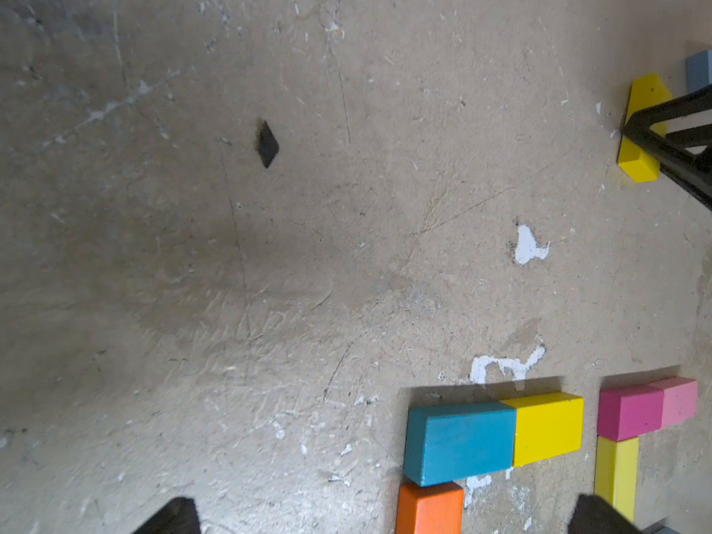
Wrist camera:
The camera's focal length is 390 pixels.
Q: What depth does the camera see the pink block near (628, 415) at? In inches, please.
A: 10.5 inches
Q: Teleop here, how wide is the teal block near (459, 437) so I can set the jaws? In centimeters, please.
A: 3.3 centimeters
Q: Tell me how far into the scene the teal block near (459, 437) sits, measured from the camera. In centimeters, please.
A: 18.3 centimeters
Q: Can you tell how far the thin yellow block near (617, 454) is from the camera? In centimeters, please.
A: 26.2 centimeters
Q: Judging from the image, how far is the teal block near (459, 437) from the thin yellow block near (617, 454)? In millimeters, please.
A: 149 millimeters
